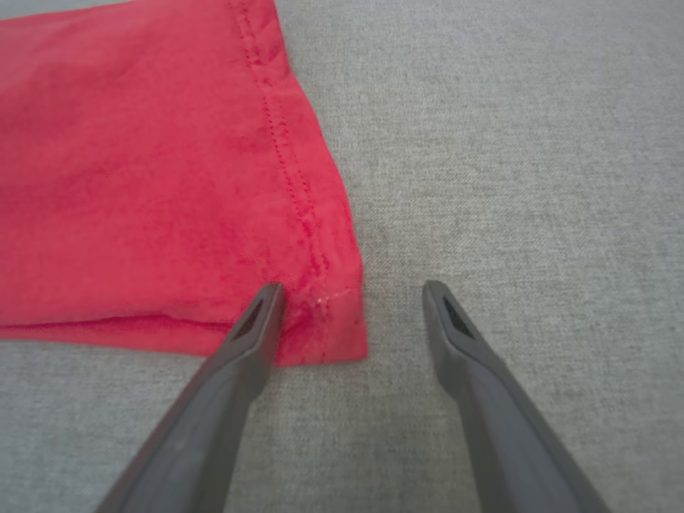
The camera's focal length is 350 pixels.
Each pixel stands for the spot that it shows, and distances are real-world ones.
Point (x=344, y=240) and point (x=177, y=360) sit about 6.2 cm from each other.
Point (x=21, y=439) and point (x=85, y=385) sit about 2.3 cm from each other.
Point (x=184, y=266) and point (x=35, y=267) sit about 4.8 cm from each other.
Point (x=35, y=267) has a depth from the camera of 11.3 cm.
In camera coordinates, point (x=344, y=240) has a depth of 11.1 cm.
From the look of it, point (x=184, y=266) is 11.2 cm from the camera.
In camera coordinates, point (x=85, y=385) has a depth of 10.0 cm.
